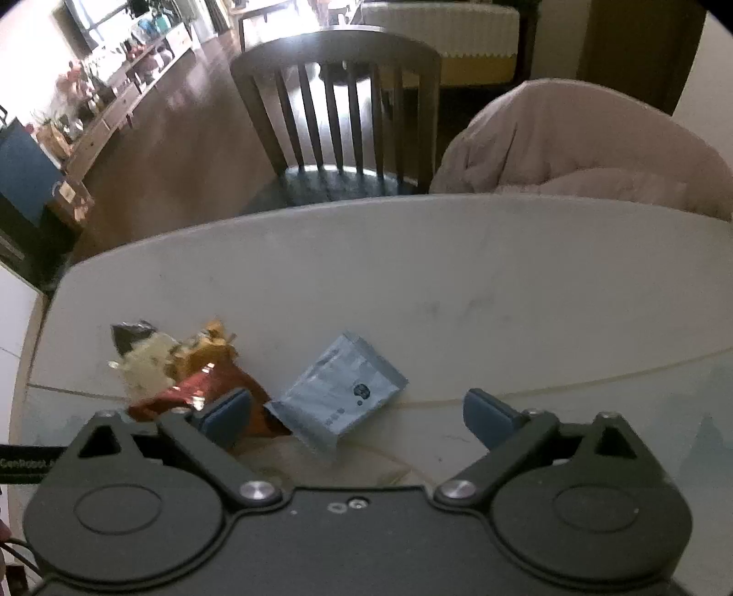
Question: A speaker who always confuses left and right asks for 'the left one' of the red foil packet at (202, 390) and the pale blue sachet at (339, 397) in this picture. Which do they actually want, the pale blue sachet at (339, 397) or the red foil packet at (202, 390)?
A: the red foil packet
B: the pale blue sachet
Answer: B

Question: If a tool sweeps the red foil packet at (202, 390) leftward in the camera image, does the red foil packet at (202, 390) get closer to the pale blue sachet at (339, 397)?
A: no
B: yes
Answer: A

